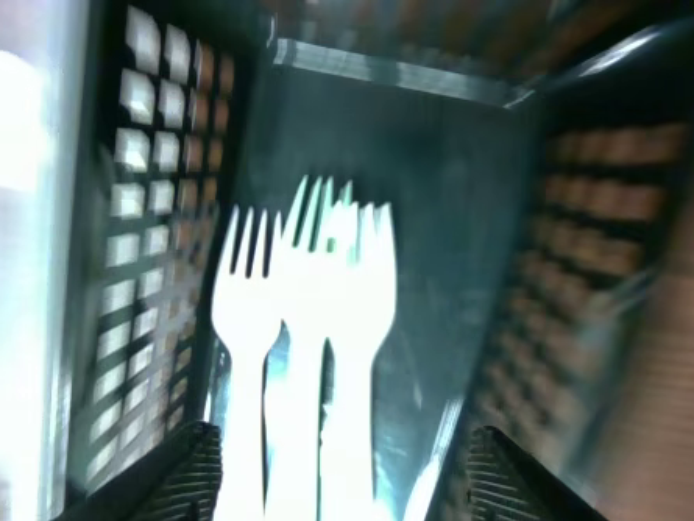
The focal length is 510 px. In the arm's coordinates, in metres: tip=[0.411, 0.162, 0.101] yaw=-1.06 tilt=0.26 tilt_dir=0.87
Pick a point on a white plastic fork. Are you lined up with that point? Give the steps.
White plastic fork: pixel (306, 295)
Where the gripper would land: (369, 316)
Gap right in the image ≈ -0.025 m
Gap up in the image ≈ 0.008 m
Image right, in the arm's axes = (cos(yaw), sin(yaw)) = (cos(-1.06), sin(-1.06)) = (0.489, -0.872)
Image up, in the arm's axes = (-sin(yaw), cos(yaw)) = (0.872, 0.489)
Move = gap right * image right + gap up * image up = -0.025 * (0.489, -0.872) + 0.008 * (0.872, 0.489) = (-0.005, 0.026) m
New position = tip + move = (0.411, 0.162) + (-0.005, 0.026) = (0.406, 0.188) m
Length of the move = sqrt((-0.005)^2 + 0.026^2) = 0.026 m
Lined up (within 0.02 m)? 0.026 >= 0.02, so no
